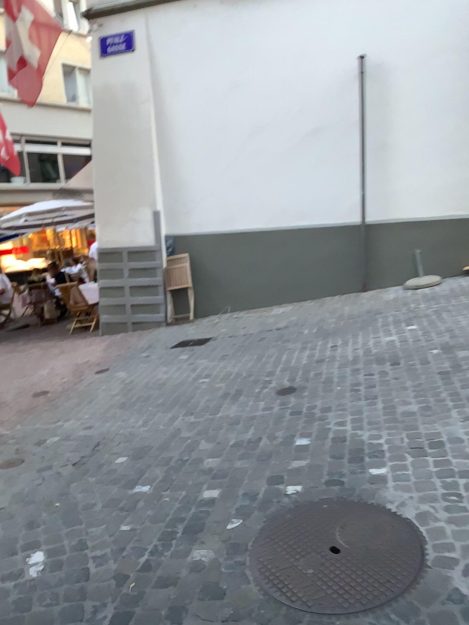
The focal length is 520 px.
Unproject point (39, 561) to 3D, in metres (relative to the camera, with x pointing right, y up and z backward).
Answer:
(-0.85, -1.13, -2.29)

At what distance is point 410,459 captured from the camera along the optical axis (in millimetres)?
2680

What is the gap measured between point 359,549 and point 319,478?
0.57 m

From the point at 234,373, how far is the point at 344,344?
1.06 meters

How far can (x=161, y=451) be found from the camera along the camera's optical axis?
3.32 m

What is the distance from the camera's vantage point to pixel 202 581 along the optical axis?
206 cm

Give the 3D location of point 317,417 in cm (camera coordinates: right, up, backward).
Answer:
(55, -73, -341)

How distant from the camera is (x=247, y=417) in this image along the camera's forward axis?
3.65m

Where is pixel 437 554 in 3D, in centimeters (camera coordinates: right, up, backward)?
(78, -95, -200)

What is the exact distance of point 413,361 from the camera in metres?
4.02

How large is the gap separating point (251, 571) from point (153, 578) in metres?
0.40

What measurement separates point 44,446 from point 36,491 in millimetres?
778

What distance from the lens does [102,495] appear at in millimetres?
2842

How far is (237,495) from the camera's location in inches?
104

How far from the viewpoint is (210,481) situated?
9.30 ft

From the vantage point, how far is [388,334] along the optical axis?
4.80 m

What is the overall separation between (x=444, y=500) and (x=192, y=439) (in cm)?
165
